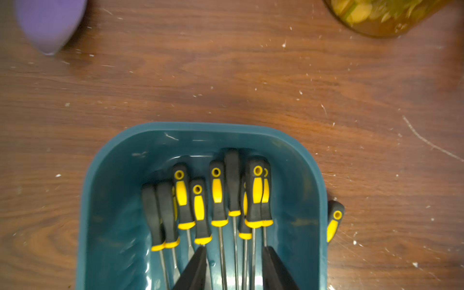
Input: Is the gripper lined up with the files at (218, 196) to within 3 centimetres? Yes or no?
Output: Yes
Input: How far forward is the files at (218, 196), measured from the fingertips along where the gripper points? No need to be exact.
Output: Approximately 6 centimetres
